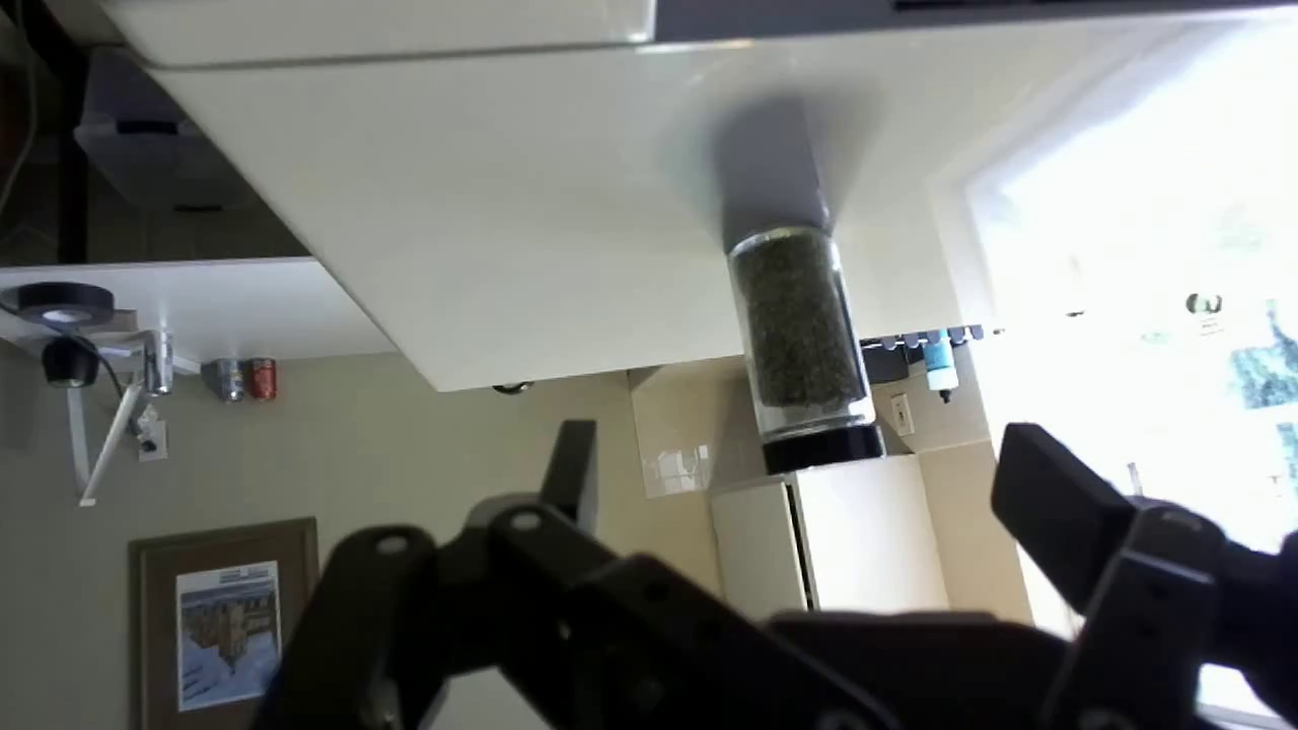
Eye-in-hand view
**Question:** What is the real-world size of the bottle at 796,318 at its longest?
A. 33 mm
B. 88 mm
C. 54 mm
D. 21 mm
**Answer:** B

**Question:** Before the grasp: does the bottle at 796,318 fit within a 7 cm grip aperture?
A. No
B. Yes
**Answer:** B

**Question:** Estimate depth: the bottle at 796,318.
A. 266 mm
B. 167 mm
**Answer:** A

